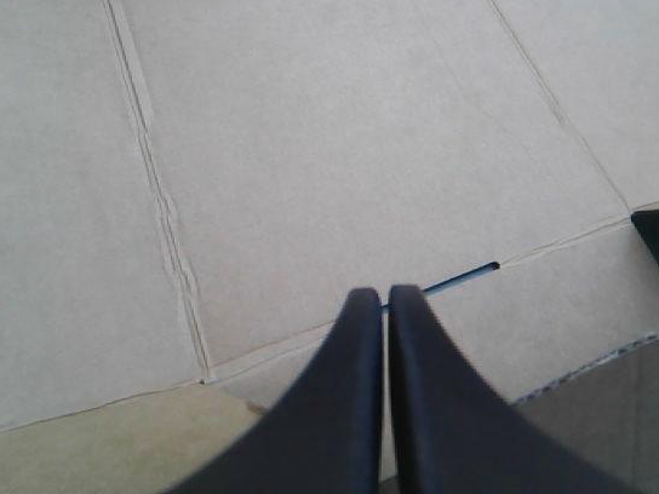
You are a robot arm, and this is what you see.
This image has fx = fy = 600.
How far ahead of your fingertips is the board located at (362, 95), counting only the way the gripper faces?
17.4 cm
